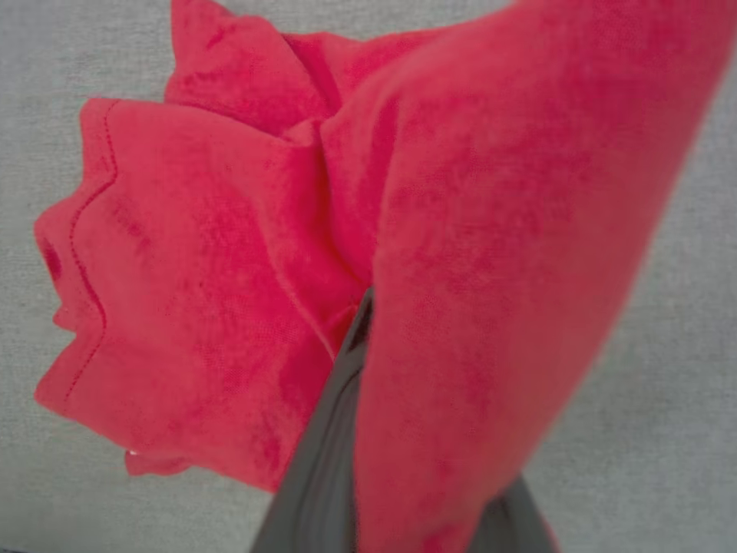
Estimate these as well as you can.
Which of the spot at (716, 284) and the spot at (21, 177) is at the front, depth-wise? The spot at (716, 284), by the look of it.
Which of the spot at (635, 427) and the spot at (8, 199) is at the front, depth-wise? The spot at (635, 427) is closer to the camera.
Is the spot at (722, 102) less than 30 cm from the camera? Answer yes or no. yes
From this vantage point, how far off is the spot at (704, 254)? I'd estimate 13.8 cm.
Report the depth value at the spot at (128, 320). Looks like 15.3 cm.
dist the spot at (722, 102) to the spot at (128, 320)? 25.6 cm
Length of the straight line joining the spot at (21, 177) and the spot at (8, 199)? Estimated: 1.2 cm.
